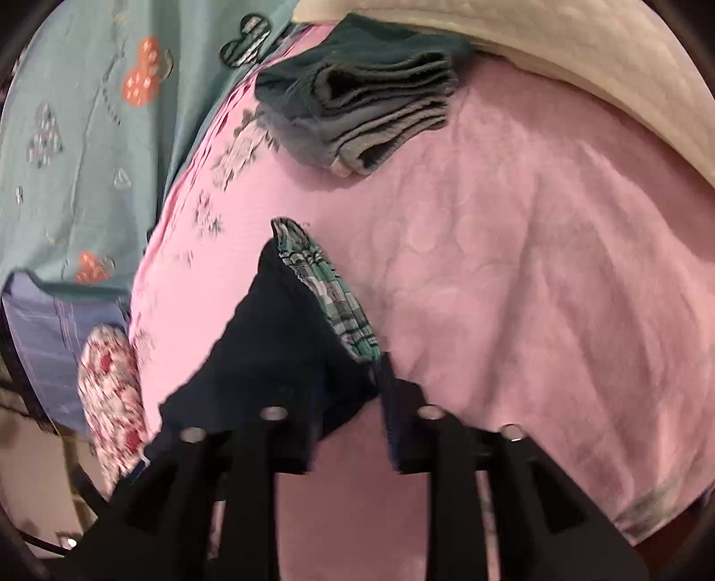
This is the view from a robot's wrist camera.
Operator: Please report the distance between the lens and pixel (231, 439).
Robot: 2.7 inches
Operator: What is the range offset of pixel (173, 153) behind pixel (388, 334)?
Robot: 12.7 inches
Operator: Of the pants at (277, 340) and pixel (255, 77), is the latter farther from the camera?
Robot: yes
Operator: What distance is pixel (445, 135) from the camera at?
Robot: 6.4 inches
